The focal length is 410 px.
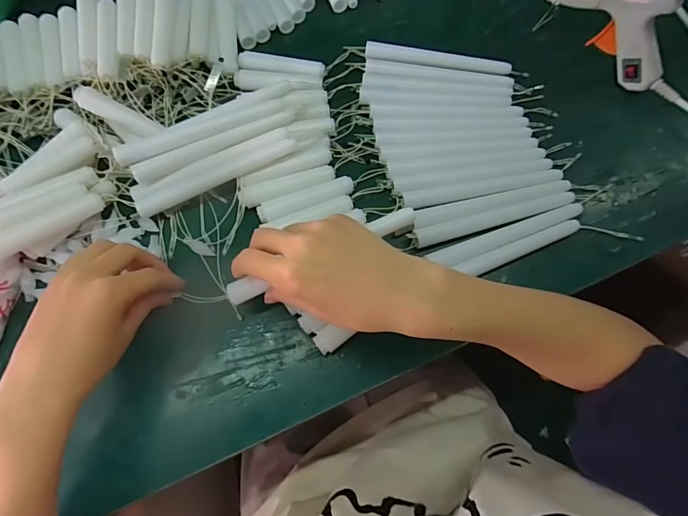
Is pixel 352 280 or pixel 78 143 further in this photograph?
pixel 78 143

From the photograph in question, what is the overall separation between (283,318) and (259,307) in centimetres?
2.3

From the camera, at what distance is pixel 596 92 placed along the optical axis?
0.419 m

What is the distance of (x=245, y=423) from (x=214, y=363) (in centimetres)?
5.3

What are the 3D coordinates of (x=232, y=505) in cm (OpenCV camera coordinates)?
(-15.8, 34.6, 59.2)

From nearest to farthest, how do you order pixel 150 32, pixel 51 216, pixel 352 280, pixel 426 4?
pixel 352 280
pixel 51 216
pixel 150 32
pixel 426 4

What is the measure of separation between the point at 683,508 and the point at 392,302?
181 mm

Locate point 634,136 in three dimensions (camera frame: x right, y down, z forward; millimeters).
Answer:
(279, -117, 391)

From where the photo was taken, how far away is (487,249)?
0.354 meters

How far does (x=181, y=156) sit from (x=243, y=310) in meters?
0.148

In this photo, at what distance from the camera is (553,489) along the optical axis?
0.993 feet

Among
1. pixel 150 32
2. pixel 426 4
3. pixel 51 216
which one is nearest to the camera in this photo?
pixel 51 216

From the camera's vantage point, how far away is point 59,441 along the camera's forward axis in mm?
263

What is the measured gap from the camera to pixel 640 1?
0.339 m

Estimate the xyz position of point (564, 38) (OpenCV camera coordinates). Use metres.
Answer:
(0.228, -0.228, 0.416)

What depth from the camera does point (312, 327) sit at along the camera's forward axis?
329 millimetres

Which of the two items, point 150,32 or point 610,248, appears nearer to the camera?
point 610,248

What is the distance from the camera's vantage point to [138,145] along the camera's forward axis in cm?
34.8

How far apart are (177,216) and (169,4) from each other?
0.219 meters

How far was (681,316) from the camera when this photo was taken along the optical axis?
86.7 centimetres

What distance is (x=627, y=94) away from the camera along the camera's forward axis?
1.320 feet

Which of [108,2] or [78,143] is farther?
[108,2]

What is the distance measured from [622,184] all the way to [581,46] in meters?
0.157
